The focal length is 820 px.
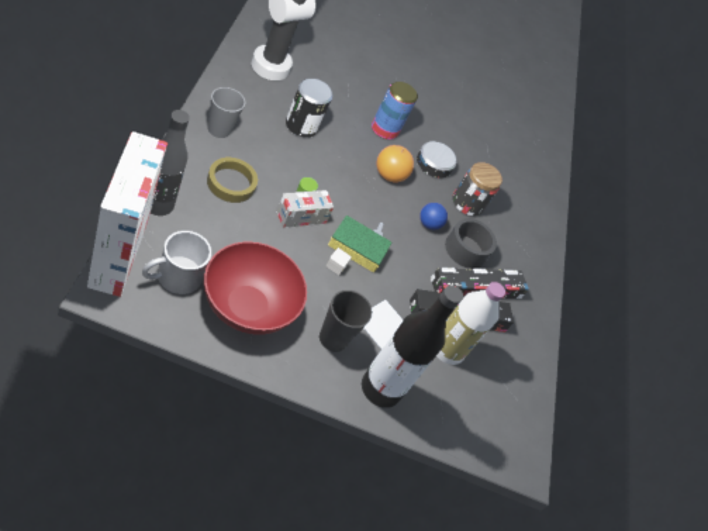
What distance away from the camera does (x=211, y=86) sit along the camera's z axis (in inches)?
68.88

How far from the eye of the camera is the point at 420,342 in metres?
1.283

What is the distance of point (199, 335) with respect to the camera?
54.78 inches

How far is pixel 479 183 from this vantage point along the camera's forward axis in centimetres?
171.0

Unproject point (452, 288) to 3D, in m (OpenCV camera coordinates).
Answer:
(0.147, 0.033, 1.234)

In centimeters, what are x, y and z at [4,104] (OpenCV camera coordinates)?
(-104.9, -48.2, 242.9)

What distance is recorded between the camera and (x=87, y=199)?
2335 millimetres

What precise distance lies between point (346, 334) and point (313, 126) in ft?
1.725

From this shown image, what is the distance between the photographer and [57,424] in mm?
1942

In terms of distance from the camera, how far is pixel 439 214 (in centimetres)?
167.8

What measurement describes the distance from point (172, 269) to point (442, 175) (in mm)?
692

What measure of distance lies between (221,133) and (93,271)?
45.3 centimetres

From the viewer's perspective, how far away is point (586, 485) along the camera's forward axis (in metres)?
2.350

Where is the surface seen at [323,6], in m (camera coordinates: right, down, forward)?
(-0.078, -0.657, 2.054)

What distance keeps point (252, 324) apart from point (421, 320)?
320mm

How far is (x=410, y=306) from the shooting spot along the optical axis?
5.192 ft

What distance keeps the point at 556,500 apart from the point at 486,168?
3.403 feet
